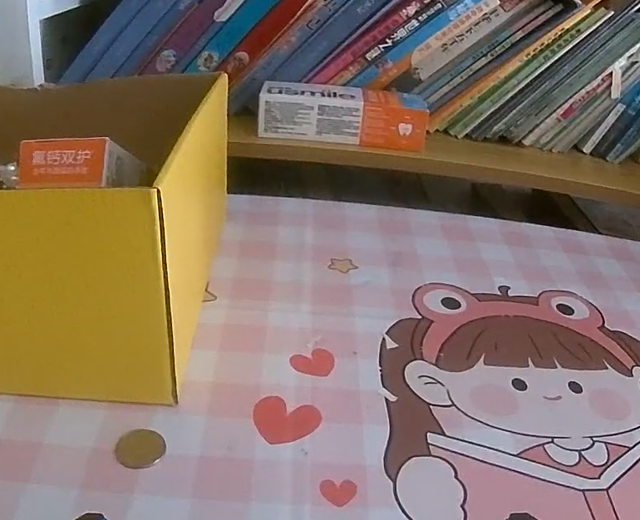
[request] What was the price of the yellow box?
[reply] The price of the yellow box cannot be determined from the photo.
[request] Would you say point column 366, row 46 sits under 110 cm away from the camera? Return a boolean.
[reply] true
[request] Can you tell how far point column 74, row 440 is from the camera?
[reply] 27.5 cm
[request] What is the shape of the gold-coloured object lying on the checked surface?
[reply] The gold-coloured object is round and flat, like a disc.
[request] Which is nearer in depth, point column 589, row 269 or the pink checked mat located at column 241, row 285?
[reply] the pink checked mat located at column 241, row 285
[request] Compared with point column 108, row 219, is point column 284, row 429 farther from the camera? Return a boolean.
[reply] true
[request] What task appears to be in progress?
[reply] Possibly placing items into a box.
